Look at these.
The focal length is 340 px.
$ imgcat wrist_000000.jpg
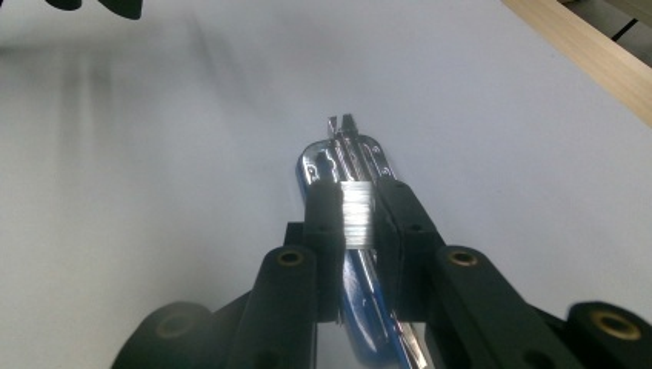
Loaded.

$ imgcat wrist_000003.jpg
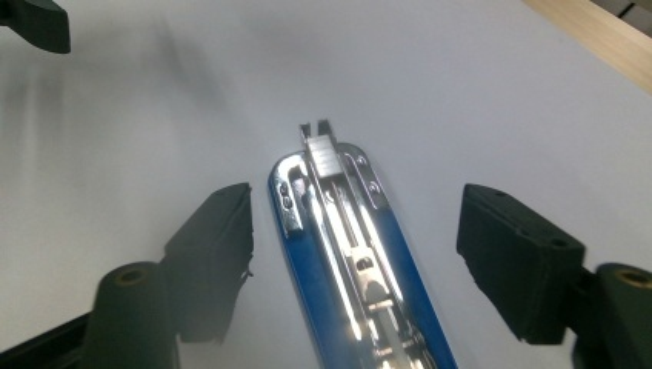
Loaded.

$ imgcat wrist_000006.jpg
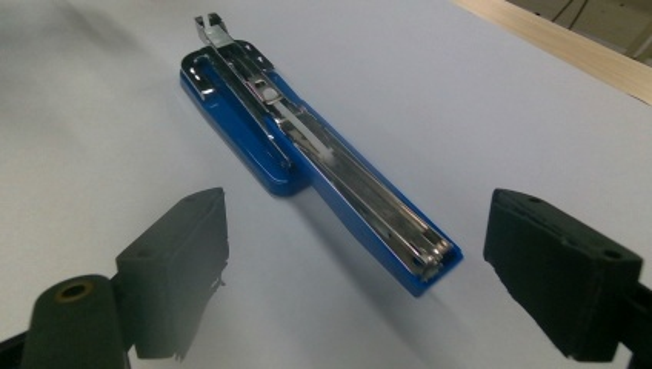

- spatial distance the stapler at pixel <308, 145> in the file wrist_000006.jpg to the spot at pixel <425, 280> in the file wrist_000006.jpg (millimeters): 81
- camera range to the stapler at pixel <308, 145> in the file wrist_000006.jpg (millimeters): 162
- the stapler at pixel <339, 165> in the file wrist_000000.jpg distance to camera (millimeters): 193
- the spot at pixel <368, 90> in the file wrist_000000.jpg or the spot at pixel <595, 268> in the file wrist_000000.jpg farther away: spot at pixel <368, 90> in the file wrist_000000.jpg
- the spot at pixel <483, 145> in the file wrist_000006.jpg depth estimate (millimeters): 211
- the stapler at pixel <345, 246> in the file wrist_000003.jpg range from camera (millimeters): 137
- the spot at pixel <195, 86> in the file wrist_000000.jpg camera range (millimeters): 273
